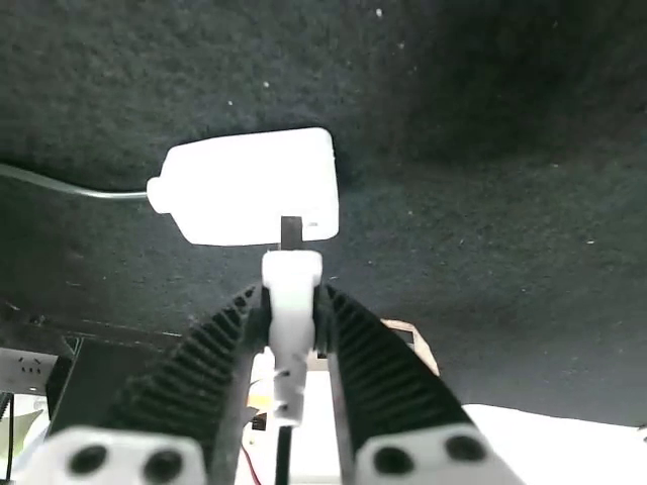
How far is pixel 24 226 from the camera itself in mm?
170

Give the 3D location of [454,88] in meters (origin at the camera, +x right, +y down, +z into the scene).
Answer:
(0.035, -0.038, 0.119)

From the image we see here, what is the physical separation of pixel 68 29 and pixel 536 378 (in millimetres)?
277

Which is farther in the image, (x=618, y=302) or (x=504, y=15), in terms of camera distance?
(x=618, y=302)

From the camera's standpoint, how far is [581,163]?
13.8 centimetres

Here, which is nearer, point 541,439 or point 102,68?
point 102,68

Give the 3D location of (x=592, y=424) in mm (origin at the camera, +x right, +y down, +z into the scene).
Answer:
(196, 135, 327)

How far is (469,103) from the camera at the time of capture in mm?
122

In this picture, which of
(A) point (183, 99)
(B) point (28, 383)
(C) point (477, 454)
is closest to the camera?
(C) point (477, 454)

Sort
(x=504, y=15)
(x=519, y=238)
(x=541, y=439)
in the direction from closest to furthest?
1. (x=504, y=15)
2. (x=519, y=238)
3. (x=541, y=439)

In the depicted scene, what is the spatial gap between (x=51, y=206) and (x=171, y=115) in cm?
6.5

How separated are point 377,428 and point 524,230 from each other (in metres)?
0.109

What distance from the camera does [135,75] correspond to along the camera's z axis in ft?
0.391

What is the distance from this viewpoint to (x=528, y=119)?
0.126 meters

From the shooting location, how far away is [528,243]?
0.169 meters

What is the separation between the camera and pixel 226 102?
0.409 feet

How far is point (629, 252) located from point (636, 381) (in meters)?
0.141

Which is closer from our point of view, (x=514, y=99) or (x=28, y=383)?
(x=514, y=99)

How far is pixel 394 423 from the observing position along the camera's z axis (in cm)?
8.3

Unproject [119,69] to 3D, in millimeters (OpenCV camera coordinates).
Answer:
(-51, -43, 118)

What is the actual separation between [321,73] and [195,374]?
3.06 inches

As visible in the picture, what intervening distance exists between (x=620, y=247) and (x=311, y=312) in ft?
0.400

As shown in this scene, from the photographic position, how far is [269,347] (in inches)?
5.02
